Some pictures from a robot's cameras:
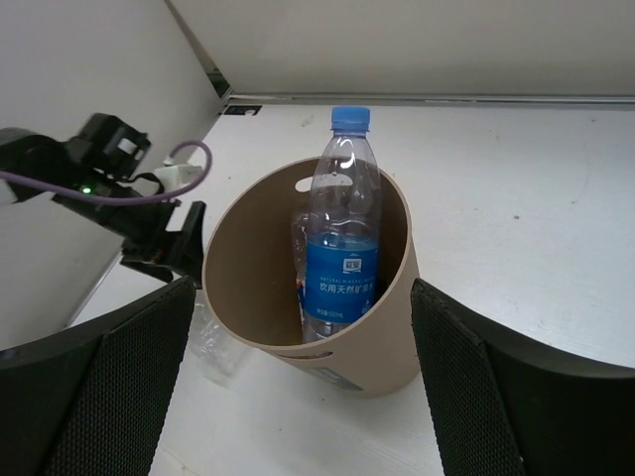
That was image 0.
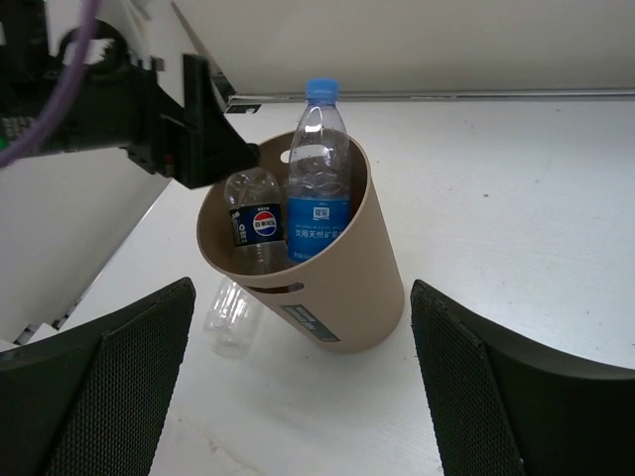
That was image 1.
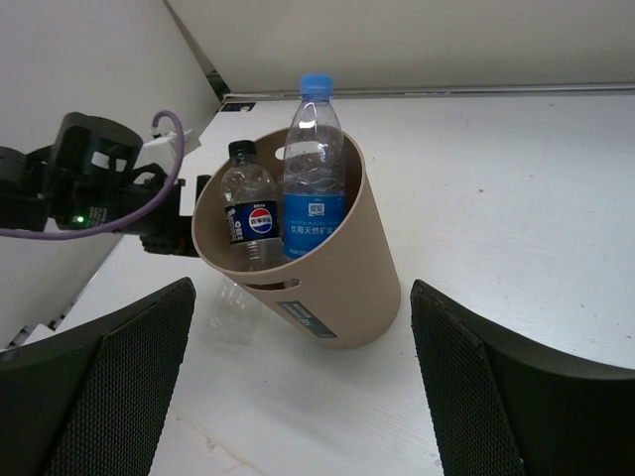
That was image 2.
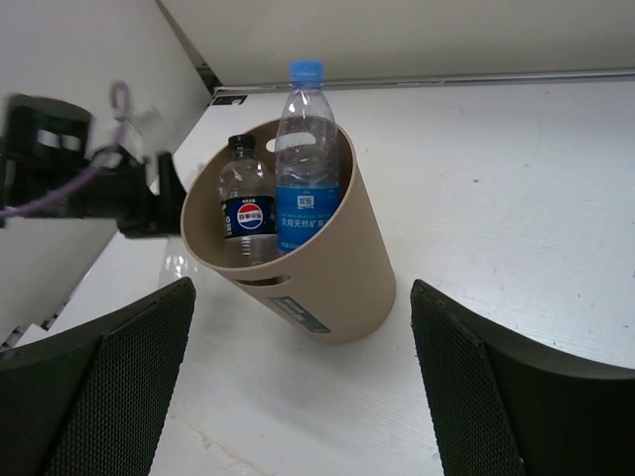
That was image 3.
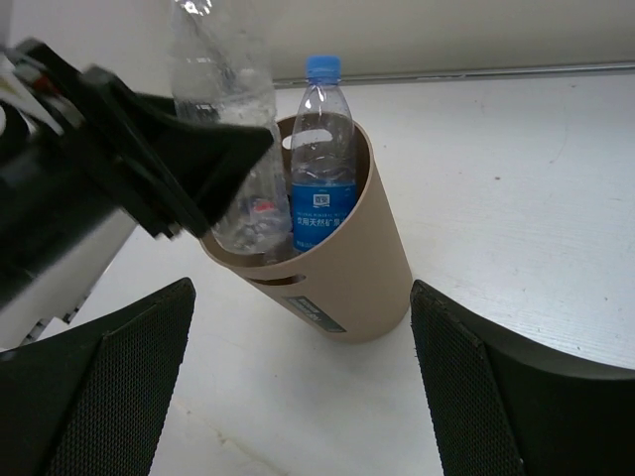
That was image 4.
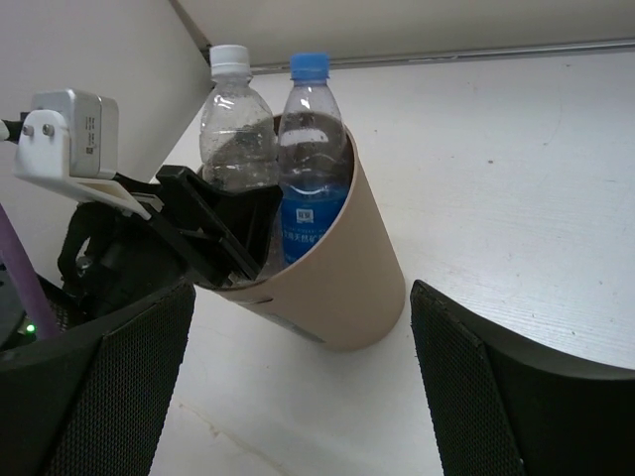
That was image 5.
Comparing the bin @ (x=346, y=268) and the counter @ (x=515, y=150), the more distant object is the counter.
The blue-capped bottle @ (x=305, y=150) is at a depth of thirty-two centimetres.
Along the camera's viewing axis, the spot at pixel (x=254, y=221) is thirty centimetres out.
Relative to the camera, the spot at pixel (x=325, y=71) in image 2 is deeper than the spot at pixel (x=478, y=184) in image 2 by twenty-eight centimetres.
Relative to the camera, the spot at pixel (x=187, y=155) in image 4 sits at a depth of twenty-one centimetres.
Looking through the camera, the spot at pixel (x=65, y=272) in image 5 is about twenty-five centimetres away.
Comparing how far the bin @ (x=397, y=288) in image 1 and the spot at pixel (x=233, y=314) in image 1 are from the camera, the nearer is the bin @ (x=397, y=288) in image 1.
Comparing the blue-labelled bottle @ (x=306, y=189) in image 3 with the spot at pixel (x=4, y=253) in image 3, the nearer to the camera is the blue-labelled bottle @ (x=306, y=189) in image 3.
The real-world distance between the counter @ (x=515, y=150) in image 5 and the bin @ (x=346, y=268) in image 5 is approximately thirty-seven centimetres.
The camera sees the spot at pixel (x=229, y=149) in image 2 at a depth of forty-three centimetres.
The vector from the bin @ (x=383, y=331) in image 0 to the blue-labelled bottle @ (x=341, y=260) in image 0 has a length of seven centimetres.
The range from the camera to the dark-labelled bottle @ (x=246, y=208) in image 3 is forty centimetres.
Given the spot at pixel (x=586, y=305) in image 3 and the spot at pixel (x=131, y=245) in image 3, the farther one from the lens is the spot at pixel (x=131, y=245) in image 3.
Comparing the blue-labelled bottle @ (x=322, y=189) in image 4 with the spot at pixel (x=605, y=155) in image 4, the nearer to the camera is the blue-labelled bottle @ (x=322, y=189) in image 4.
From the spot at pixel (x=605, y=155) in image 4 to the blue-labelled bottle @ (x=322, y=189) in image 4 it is forty-two centimetres.
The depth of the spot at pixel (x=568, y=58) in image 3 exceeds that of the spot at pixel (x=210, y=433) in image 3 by eleven centimetres.
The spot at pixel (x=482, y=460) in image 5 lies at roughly eight centimetres from the camera.
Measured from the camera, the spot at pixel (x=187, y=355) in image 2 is sixty-three centimetres away.
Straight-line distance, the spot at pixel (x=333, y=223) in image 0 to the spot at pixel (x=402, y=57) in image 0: fifty-two centimetres.
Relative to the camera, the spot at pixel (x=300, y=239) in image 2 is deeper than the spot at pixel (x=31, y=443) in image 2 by thirty-one centimetres.
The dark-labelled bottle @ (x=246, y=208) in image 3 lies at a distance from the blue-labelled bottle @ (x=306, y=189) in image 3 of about seven centimetres.
